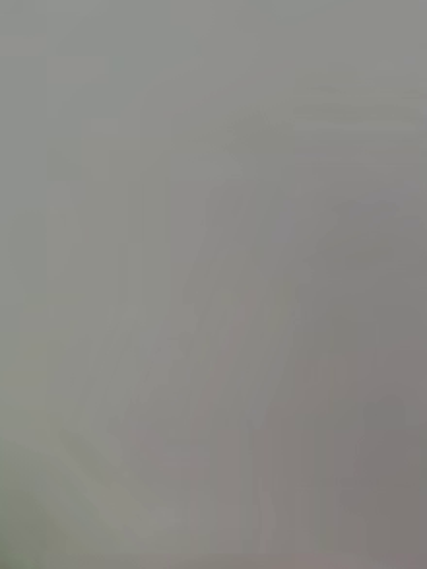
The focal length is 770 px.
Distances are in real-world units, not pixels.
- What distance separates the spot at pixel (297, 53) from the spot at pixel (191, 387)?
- My estimate is 135mm.
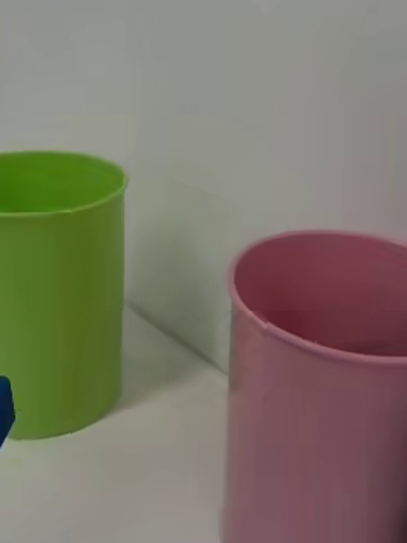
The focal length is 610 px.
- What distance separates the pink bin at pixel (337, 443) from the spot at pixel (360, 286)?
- My estimate is 152mm.
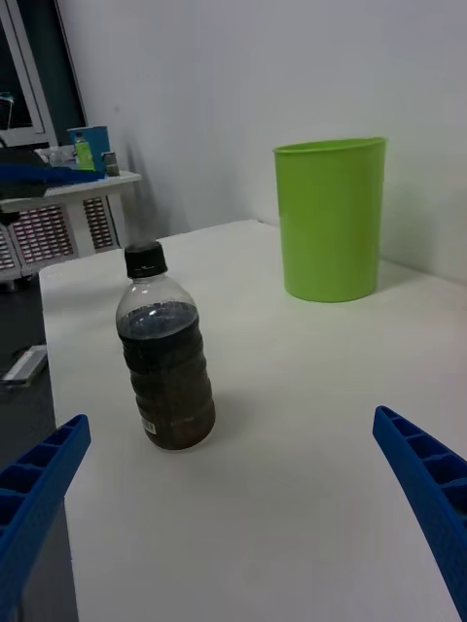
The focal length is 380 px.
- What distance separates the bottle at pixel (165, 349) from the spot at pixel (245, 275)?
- My estimate is 451mm.
